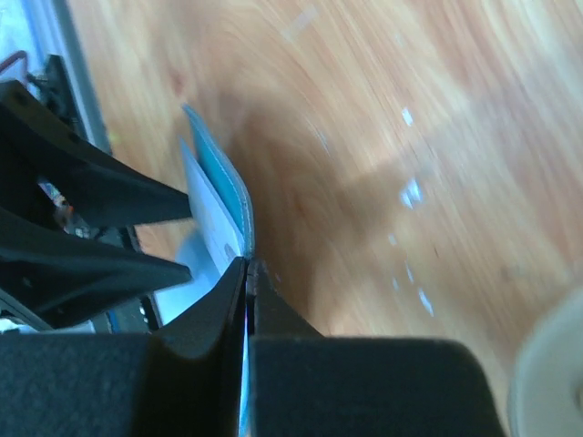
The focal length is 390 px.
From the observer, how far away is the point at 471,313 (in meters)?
0.14

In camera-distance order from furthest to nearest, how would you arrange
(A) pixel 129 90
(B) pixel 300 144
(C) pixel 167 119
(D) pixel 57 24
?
(D) pixel 57 24 → (A) pixel 129 90 → (C) pixel 167 119 → (B) pixel 300 144

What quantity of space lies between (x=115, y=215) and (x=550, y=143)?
22.5cm

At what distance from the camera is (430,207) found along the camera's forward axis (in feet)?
0.48

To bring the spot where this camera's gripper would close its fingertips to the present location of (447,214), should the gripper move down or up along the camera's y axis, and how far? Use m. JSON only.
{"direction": "up", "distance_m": 0.020}

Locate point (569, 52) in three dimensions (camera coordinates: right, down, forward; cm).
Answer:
(7.8, -4.7, 11.5)

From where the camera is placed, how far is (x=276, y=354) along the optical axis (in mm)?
33

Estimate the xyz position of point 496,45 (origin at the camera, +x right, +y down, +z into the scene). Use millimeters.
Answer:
(64, -54, 126)

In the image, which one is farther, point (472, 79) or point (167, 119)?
point (167, 119)

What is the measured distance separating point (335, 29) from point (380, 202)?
0.246 feet

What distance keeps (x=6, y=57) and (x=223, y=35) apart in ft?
1.66

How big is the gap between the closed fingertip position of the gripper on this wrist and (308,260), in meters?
0.05

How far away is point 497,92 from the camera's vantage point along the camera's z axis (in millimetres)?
128

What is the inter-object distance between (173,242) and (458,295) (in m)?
0.20

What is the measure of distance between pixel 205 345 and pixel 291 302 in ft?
0.45

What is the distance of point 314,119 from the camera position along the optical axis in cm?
17.9

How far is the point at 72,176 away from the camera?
0.21 meters

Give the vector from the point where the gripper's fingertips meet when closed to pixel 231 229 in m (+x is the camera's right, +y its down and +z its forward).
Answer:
(-0.008, -0.014, 0.006)

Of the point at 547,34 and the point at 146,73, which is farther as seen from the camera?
the point at 146,73

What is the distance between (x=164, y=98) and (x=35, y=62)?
0.971 ft

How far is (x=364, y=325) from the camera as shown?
6.82 inches

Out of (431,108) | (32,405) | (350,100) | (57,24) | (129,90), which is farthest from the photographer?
(57,24)

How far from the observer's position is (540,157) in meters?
0.12

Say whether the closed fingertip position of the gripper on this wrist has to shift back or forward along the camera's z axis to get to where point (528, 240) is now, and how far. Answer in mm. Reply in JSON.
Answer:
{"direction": "back", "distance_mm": 21}

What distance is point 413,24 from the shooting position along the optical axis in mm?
143

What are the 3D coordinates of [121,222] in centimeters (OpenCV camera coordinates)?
(-11.0, 0.3, 24.6)

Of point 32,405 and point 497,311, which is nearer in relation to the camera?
point 32,405
